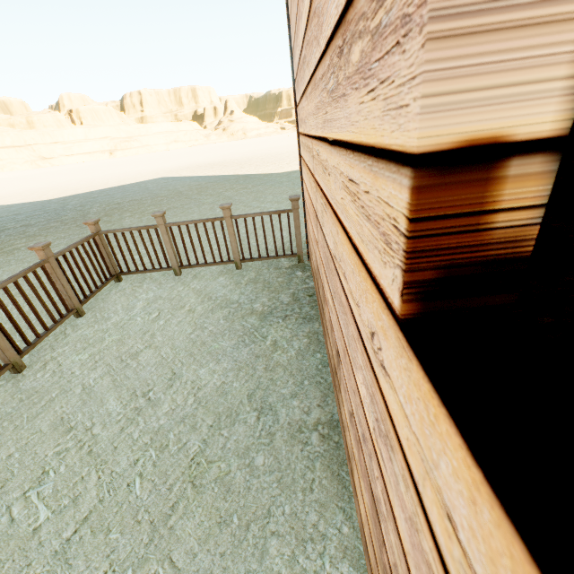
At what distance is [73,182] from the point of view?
2405cm

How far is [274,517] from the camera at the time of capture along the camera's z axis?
1.60m

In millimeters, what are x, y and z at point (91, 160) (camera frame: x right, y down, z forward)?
(-49077, -31782, 71875)

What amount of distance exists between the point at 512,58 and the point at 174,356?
10.1ft

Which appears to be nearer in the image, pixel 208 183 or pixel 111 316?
pixel 111 316

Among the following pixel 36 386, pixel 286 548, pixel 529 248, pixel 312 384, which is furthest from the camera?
pixel 36 386

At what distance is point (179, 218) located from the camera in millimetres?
8211

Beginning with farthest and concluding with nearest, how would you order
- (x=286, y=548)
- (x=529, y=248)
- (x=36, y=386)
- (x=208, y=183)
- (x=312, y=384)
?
(x=208, y=183) → (x=36, y=386) → (x=312, y=384) → (x=286, y=548) → (x=529, y=248)

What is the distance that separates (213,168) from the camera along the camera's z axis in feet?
68.8

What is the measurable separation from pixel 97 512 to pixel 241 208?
7617 millimetres

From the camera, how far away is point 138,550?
154 centimetres

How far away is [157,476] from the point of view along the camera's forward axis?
1872 mm

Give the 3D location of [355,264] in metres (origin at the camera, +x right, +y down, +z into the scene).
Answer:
(0.21, -0.07, 0.89)

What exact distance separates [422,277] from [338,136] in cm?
68

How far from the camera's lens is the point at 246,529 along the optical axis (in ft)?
5.14

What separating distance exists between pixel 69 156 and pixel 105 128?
44.7ft

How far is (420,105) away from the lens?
0.37 meters

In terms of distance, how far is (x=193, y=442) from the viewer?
2.05 m

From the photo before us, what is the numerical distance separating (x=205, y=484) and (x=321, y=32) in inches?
94.3

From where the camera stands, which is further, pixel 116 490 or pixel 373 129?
pixel 116 490

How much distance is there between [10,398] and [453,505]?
12.0 ft

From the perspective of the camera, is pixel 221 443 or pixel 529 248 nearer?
pixel 529 248

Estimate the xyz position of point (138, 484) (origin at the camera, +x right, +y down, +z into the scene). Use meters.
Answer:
(-0.95, 1.27, 1.84)
